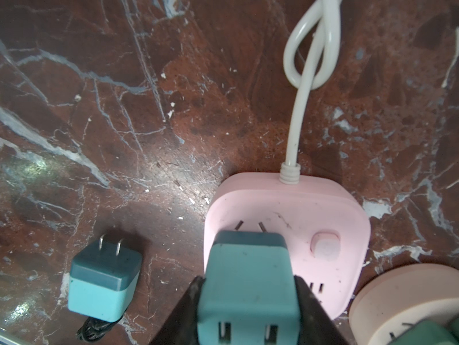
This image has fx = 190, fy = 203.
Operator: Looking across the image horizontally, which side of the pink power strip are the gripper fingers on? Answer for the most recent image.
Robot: left
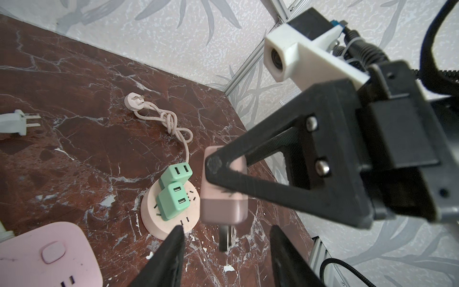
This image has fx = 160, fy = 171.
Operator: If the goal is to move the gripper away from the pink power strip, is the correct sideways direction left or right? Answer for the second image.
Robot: right
